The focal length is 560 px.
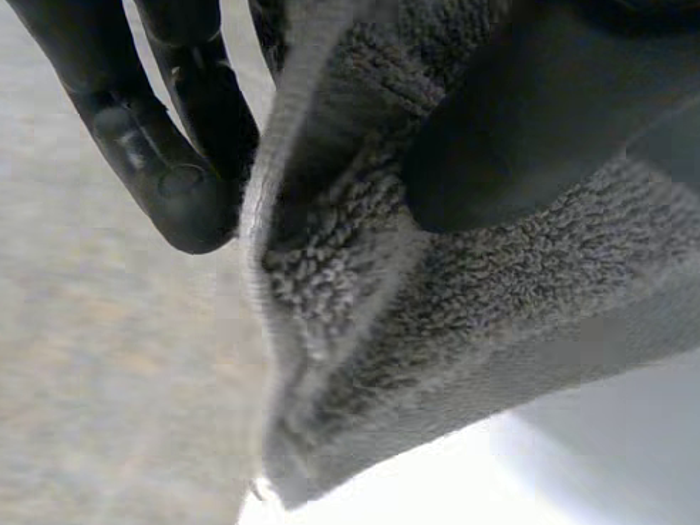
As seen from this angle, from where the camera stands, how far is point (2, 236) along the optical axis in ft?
1.640

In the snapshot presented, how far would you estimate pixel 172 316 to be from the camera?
0.559 m

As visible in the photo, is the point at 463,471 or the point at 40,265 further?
the point at 40,265

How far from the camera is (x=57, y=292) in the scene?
0.518 meters

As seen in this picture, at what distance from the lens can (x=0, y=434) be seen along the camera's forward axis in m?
0.502

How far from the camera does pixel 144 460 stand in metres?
0.550

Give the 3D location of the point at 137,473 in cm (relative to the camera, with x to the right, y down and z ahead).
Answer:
(-20.8, 20.6, 54.8)

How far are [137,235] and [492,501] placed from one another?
412 millimetres

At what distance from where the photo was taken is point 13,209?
503 mm

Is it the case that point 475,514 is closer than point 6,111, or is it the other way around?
point 475,514

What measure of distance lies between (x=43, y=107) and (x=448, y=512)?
48.3cm

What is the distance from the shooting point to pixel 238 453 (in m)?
0.587

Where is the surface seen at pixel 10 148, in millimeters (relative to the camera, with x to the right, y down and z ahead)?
(-306, -103, 501)

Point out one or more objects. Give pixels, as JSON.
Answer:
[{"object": "thick cloth", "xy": [467, 322]}]

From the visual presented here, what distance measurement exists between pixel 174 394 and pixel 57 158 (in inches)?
9.92

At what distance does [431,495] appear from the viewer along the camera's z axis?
0.319m

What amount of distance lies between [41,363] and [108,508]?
15.5cm
